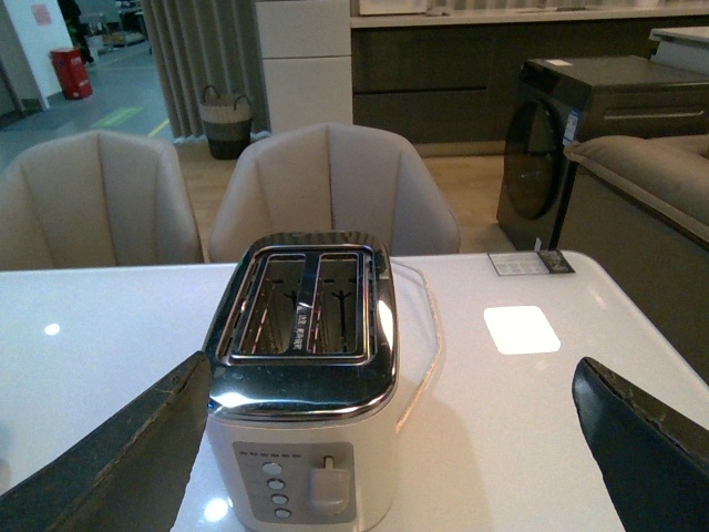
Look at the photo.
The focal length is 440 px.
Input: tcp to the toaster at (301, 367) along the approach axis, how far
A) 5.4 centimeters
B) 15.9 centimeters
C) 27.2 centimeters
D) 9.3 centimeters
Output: B
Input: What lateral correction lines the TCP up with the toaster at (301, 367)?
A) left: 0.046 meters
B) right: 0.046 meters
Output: A
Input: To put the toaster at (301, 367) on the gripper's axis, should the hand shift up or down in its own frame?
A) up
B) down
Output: B
